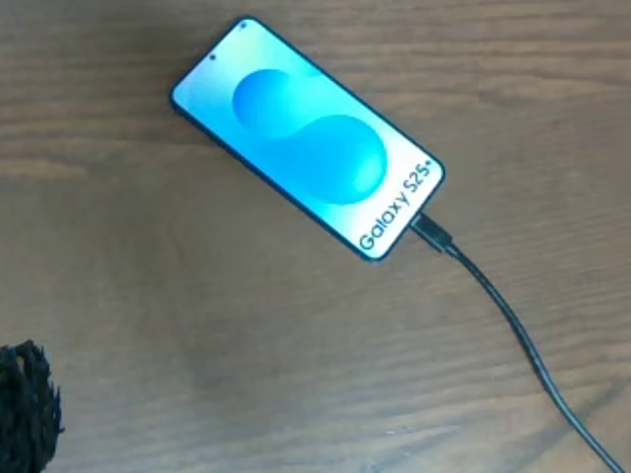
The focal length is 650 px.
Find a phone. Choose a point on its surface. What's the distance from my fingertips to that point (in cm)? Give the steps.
Where the fingertips would meet: pixel (351, 408), depth ≈ 9.5 cm
Phone: pixel (319, 143), depth ≈ 37.6 cm
Ahead = object depth - fingertip depth = 37.6 - 9.5 = 28.1 cm
Right of the fingertips ≈ -2.1 cm
Down from the fingertips ≈ -5.5 cm
Total distance = sqrt(ahead^2 + right^2 + down^2) = sqrt(28.1^2 + (-2.1)^2 + (-5.5)^2) = 28.7 cm
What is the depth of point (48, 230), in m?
0.34
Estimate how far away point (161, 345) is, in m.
0.34
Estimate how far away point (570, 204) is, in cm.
40.2
